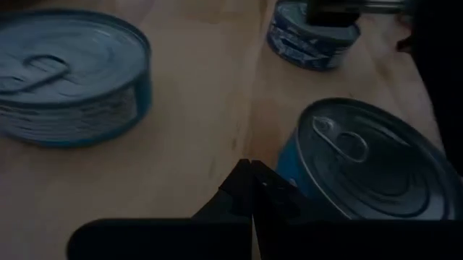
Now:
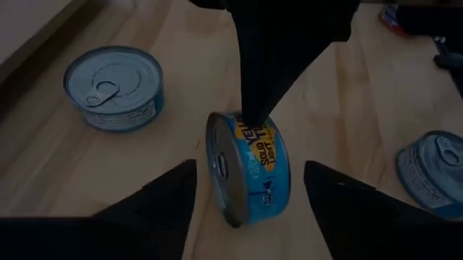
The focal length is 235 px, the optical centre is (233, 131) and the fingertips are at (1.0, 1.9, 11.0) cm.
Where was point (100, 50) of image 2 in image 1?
[45, 15]
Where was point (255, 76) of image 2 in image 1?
out of view
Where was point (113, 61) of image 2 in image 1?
[66, 30]
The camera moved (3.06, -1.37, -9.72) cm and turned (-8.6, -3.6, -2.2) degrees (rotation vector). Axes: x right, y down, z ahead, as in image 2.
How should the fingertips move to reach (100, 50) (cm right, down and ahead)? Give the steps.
Same point in image 1: (45, 15)
Lens distortion: small
With the camera's turn undone = (45, 15) rotated by (8.6, 3.6, 2.2) degrees = (58, -33)
Shift in y = -33 - 50 = -83 px
Pixels from centre = -33 - 131 = -164 px
Depth = (focal length * move down - pixels from centre * move ahead) / shift = (235 * (-1.37) - (-164) * (-9.72)) / (-83) = (-321.95 - 1594.08) / (-83) = -1916.03 / (-83) = 23.1 cm
Right of the camera: about -13.2 cm
Down from the camera: about -8.1 cm
Offset = (right, down, depth) - fingertips = (-13.2, -8.1, 23.1) - (1.0, 1.9, 11.0) = (-14.2, -10.0, 12.1) cm
Between the fingers? no
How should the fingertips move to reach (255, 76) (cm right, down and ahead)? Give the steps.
Same point in image 1: out of view, so can't triangulate
Depth by eye: about 13.3 cm
Right of the camera = (x - centre x) * depth / focal length = (255 - 233) * 13.3 / 235 = 1.2 cm
Down from the camera = (y - centre y) * depth / focal length = (76 - 131) * 13.3 / 235 = -3.1 cm
Offset = (right, down, depth) - fingertips = (1.2, -3.1, 13.3) - (1.0, 1.9, 11.0) = (0.2, -5.0, 2.3) cm
Between the fingers? no
